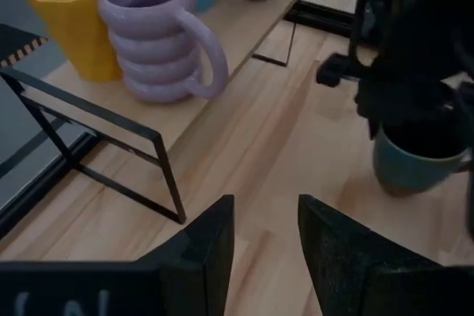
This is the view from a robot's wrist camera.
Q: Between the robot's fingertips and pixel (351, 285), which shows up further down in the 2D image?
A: pixel (351, 285)
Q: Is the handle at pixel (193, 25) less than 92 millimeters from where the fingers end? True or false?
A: false
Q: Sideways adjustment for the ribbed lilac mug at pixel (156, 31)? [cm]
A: 8.7 to the left
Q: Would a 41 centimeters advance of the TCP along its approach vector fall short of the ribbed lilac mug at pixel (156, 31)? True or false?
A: false
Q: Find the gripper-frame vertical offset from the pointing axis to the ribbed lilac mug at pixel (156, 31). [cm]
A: 7.7 up
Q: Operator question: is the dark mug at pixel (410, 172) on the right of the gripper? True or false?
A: true
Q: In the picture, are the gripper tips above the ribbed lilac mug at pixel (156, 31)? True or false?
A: false
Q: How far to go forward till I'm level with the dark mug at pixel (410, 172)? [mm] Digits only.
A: 219
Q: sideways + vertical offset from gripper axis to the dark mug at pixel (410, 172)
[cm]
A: 18.8 to the right, then 7.4 down
